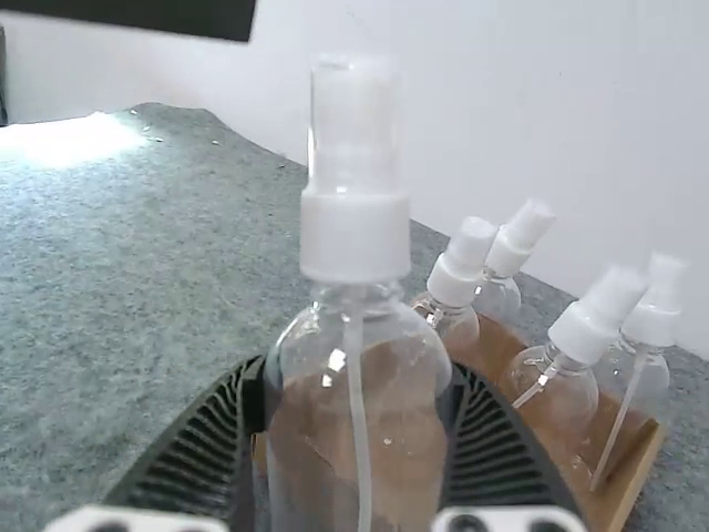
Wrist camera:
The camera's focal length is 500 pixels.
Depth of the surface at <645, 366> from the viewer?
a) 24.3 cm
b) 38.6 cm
a
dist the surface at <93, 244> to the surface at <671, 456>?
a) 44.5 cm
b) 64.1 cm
a
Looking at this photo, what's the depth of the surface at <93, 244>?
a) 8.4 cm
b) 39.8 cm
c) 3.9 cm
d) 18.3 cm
b
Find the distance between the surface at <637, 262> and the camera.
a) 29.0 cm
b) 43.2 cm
b
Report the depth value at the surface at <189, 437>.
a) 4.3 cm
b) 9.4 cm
b
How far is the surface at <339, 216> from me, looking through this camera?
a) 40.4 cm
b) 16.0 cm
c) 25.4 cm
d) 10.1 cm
d
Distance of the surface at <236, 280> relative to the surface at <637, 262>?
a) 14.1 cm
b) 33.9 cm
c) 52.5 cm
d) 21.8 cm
b
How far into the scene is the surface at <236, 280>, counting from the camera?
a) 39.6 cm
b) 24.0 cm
a
